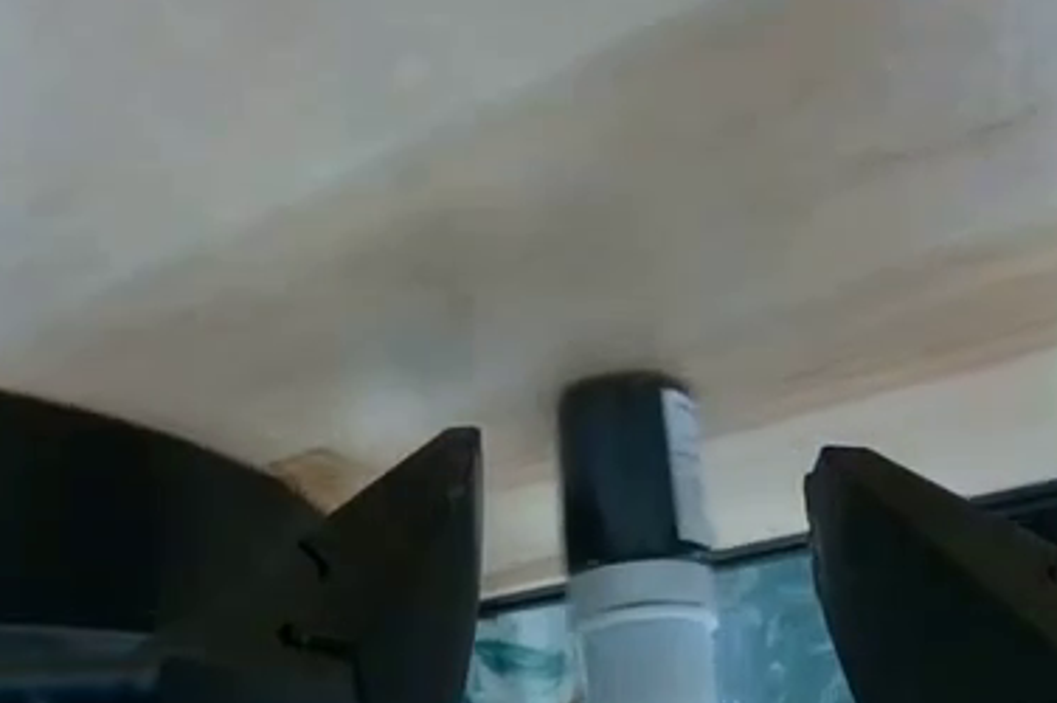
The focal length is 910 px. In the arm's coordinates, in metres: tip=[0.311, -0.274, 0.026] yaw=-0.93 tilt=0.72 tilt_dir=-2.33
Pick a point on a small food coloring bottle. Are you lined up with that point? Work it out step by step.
Small food coloring bottle: at (628, 504)
Going straight down, the gripper lands at: (657, 474)
Error right in the picture ≈ -0.005 m
Error up in the picture ≈ 0.009 m (measured in the arm's xy plane; from this camera angle, the point appears below the landing spot)
Picture right, in the arm's axes = (cos(yaw), sin(yaw)) = (cos(-0.93), sin(-0.93)) = (0.598, -0.802)
Picture up, in the arm's axes = (-sin(yaw), cos(yaw)) = (0.802, 0.598)
Move = error right · picture right + error up · picture up = -0.005 · (0.598, -0.802) + 0.009 · (0.802, 0.598) = (0.004, 0.009) m
New position = tip + move = (0.311, -0.274) + (0.004, 0.009) = (0.315, -0.265) m
Distance to move = √(0.004² + 0.009²) = 0.010 m
Lined up (within 0.02 m)? 0.010 < 0.02, so yes
